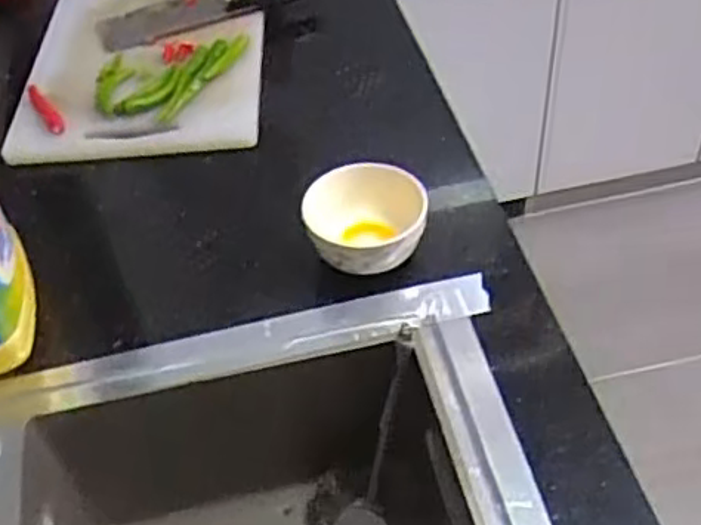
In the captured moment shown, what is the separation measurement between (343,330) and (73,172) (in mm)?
435

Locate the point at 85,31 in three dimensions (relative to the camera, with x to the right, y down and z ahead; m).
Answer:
(-0.382, -0.331, 1.237)

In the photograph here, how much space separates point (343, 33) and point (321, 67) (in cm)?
5.9

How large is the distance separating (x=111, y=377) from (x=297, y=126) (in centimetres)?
53.0

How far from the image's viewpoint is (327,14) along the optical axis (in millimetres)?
1160

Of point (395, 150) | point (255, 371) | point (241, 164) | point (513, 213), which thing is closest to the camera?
point (255, 371)

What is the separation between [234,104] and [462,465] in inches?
22.06

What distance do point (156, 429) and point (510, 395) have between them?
0.340m

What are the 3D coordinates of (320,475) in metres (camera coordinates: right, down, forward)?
(-0.033, 0.229, 0.890)

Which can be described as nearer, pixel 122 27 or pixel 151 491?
pixel 151 491

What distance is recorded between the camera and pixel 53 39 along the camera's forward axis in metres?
1.268

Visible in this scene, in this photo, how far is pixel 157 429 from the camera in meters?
0.803

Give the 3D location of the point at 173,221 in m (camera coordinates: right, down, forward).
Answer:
(-0.213, -0.049, 1.021)

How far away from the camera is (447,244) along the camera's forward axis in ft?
4.679

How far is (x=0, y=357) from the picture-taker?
75.1 centimetres

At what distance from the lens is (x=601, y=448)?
2.222 ft

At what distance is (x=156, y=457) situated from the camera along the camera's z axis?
2.708 ft

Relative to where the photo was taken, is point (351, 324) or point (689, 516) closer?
point (351, 324)

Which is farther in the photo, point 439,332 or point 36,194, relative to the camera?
point 36,194

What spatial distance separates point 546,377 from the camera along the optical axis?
737 millimetres

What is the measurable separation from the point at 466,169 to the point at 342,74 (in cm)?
28.6

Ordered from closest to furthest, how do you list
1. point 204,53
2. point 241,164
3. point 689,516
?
point 241,164 < point 204,53 < point 689,516

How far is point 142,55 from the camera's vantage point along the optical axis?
1091 millimetres
